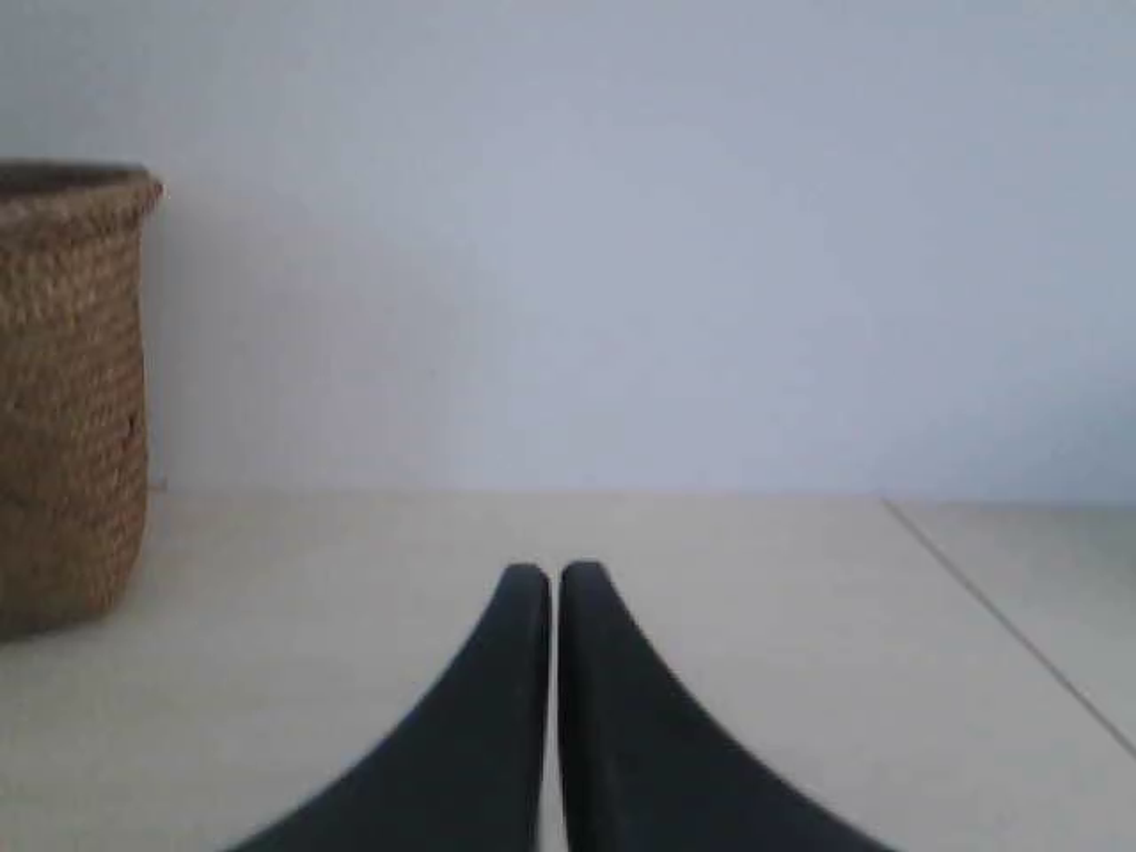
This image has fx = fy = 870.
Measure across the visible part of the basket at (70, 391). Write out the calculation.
Real size ≈ 28.8 cm
Edge pixels: (80, 164), (80, 622)
Apparent size = 622 − 164 = 458 px
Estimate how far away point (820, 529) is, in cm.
67.1
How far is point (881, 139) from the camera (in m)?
0.626
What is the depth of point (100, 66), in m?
0.566
